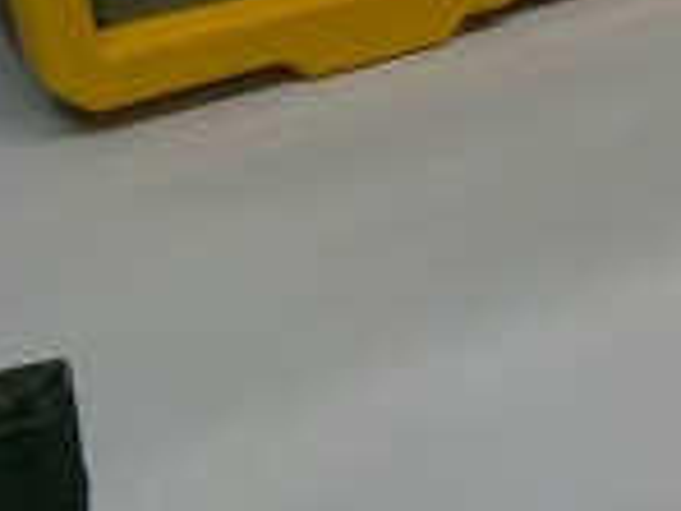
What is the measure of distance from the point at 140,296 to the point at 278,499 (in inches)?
2.82

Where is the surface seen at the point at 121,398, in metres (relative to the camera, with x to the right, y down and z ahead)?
(-0.046, 0.031, 0.221)

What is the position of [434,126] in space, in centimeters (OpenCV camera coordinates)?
(2.9, -3.8, 30.2)

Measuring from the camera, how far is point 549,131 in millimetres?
298

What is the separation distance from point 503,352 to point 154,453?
0.079 meters

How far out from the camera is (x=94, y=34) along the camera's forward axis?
0.947ft

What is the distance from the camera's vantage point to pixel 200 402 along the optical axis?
0.218 m

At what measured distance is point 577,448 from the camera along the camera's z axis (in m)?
0.201

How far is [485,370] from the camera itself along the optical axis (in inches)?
8.68

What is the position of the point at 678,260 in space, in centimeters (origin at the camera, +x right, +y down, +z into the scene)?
(8.6, 0.1, 24.8)

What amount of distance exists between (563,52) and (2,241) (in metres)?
0.184

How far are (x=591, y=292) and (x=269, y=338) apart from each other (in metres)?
0.078

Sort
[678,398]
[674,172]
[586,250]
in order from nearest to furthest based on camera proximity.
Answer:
[678,398]
[586,250]
[674,172]

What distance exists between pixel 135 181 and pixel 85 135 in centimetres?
3.0

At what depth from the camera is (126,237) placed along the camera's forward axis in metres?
0.266

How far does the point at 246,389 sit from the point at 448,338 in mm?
47

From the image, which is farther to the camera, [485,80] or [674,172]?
[485,80]

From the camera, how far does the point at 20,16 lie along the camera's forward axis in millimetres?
281

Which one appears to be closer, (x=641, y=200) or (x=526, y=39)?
(x=641, y=200)

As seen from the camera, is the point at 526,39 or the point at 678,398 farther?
the point at 526,39

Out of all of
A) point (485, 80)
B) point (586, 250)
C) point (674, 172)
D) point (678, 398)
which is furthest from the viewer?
point (485, 80)

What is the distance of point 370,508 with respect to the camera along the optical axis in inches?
7.59

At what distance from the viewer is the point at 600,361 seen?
22.1cm
